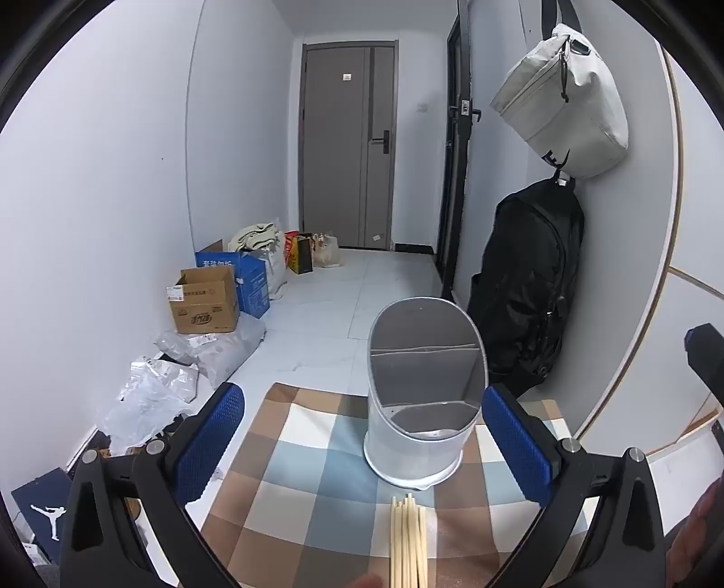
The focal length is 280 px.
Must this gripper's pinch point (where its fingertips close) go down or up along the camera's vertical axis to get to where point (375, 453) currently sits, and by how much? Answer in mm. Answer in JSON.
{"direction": "down", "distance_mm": 113}

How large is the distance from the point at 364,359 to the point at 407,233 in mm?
1625

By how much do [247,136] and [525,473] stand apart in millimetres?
1924

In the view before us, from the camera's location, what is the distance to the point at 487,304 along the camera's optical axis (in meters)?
0.54

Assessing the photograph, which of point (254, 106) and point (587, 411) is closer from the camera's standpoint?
point (587, 411)

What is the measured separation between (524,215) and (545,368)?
0.29 metres

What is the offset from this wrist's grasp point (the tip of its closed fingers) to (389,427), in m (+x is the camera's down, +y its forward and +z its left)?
(0.064, 0.086, -0.023)

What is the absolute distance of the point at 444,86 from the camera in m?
1.73

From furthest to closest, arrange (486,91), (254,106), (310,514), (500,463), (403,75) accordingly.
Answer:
(403,75), (254,106), (486,91), (500,463), (310,514)

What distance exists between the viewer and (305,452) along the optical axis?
0.30 meters

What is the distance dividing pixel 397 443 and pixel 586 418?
397 mm

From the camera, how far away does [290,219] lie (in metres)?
2.41

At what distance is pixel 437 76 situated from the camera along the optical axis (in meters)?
1.69

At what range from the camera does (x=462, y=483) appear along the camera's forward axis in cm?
25.9

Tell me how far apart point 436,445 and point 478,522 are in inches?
4.88

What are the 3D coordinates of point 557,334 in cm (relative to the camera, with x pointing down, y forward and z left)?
(5.0, 43.3, -37.2)

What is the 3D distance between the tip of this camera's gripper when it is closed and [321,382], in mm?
911

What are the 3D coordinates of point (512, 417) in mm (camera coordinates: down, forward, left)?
(36, 77, -50)

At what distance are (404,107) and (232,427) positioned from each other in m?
2.53

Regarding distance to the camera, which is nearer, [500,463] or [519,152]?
[500,463]

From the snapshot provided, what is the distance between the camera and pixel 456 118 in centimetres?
74.6

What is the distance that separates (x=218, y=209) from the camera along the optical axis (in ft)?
4.23

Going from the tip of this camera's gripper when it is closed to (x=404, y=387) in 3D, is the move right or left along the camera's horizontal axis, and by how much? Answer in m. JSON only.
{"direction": "right", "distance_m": 0.042}

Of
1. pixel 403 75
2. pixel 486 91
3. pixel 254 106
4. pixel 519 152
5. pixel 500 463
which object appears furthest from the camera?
pixel 403 75

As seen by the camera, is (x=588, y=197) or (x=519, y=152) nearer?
(x=588, y=197)

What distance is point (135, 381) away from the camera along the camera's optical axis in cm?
66.7

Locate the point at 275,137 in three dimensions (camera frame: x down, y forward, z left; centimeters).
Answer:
(-134.5, 181.8, 67.2)
